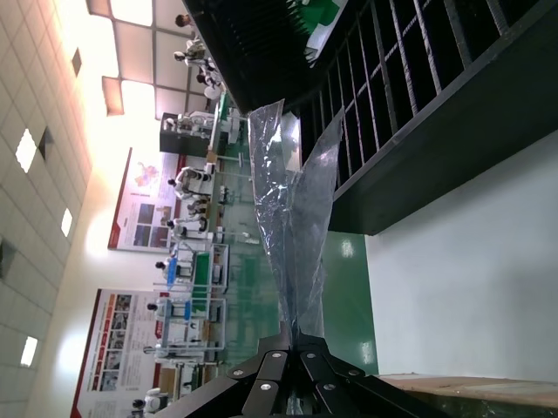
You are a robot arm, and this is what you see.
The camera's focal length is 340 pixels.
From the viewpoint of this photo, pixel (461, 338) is 0.4 meters away.
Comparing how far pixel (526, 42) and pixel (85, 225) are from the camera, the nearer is pixel (526, 42).
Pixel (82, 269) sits 7.0 meters from the camera.
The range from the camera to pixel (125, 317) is 6.8 meters.
